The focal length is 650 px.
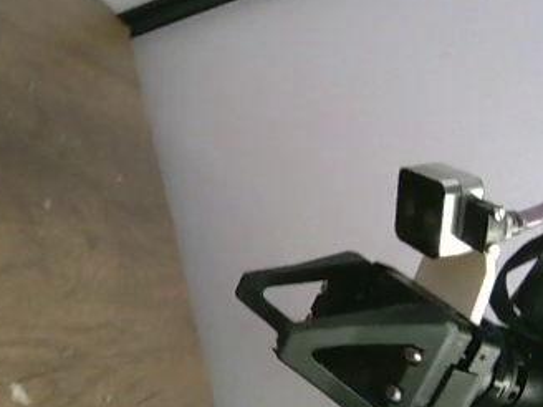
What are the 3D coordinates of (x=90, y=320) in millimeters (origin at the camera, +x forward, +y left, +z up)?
(522, 151, -97)

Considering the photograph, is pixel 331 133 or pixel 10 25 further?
pixel 331 133

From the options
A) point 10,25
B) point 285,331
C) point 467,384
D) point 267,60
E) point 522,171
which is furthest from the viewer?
point 267,60

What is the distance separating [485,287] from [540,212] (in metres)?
0.044

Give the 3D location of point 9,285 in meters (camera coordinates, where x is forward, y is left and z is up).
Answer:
(0.419, 0.177, -0.055)

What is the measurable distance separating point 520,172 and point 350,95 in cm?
22.4

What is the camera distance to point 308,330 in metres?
0.292

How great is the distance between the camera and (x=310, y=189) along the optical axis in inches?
33.25

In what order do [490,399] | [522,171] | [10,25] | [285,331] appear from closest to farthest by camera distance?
[285,331]
[490,399]
[10,25]
[522,171]

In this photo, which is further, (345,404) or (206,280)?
(206,280)

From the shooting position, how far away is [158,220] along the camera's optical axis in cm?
76.4

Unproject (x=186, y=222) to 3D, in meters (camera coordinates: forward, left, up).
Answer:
(0.862, 0.114, -0.026)

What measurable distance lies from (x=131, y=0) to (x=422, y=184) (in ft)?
2.143

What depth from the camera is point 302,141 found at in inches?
33.63

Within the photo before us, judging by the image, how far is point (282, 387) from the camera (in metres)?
0.820

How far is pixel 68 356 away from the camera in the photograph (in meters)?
0.471

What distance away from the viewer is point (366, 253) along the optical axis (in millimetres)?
825

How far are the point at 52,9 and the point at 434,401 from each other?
20.17 inches

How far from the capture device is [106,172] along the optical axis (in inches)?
25.59

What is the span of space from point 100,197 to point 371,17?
0.443 m

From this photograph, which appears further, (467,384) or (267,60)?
(267,60)

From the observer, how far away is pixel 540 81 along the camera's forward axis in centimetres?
81.8

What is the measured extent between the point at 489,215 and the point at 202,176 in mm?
579
